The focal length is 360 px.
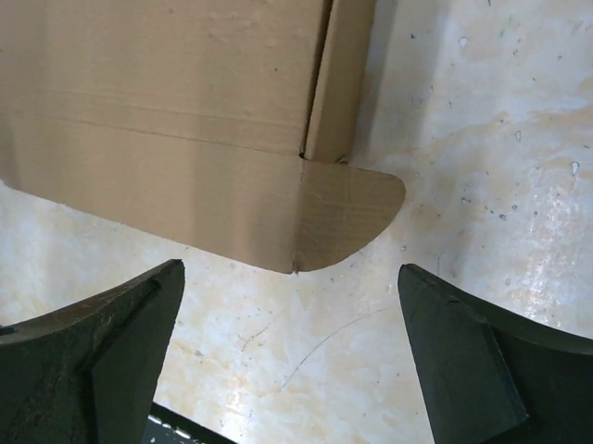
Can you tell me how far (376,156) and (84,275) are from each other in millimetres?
285

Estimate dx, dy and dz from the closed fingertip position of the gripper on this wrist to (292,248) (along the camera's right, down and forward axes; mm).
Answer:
(2, -9, 27)

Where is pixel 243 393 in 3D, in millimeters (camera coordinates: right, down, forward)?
(-41, 130, 279)

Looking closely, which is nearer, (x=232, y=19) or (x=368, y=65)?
(x=232, y=19)

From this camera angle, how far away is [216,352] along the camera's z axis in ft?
0.93

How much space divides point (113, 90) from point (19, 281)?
0.29 meters

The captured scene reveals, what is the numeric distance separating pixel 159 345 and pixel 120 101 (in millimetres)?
145

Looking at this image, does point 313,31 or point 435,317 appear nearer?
point 435,317

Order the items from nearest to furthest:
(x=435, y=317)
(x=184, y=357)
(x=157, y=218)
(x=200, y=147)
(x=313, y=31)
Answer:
(x=435, y=317) < (x=313, y=31) < (x=200, y=147) < (x=157, y=218) < (x=184, y=357)

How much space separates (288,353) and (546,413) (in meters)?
0.21

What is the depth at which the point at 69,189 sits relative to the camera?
0.24m

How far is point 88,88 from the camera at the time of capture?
0.21m

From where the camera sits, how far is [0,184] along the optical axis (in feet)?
1.20

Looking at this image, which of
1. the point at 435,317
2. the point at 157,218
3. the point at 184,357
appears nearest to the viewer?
the point at 435,317

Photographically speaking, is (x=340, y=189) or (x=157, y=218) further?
(x=157, y=218)

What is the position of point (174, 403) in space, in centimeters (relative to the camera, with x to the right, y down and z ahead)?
(-10.5, 15.5, 31.1)

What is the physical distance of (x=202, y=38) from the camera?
176 mm

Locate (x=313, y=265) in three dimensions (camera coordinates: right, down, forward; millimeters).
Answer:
(9, 20, 182)

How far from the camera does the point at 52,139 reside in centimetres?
23.2

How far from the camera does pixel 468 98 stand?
7.49 inches

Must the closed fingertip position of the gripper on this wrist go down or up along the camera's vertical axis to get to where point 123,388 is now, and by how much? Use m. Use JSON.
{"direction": "down", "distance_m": 0.025}

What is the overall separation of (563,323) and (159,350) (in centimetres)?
19.7

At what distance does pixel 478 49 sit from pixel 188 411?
33.3 cm

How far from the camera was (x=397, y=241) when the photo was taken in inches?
8.50

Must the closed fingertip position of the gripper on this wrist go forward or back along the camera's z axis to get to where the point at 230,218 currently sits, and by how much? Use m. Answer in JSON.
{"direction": "forward", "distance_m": 0.038}

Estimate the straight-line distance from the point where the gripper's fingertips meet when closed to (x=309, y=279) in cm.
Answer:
9.6

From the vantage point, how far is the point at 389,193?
0.18 metres
